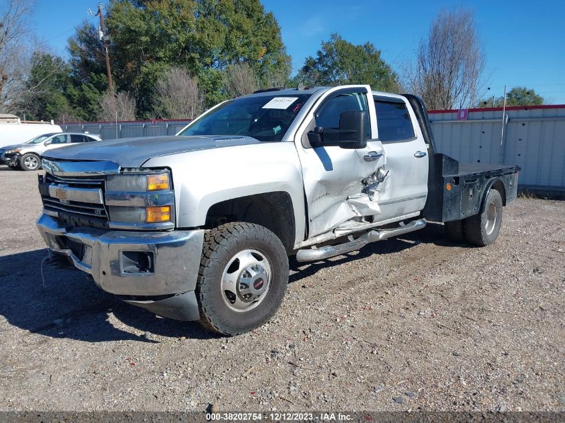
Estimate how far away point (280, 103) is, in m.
4.660
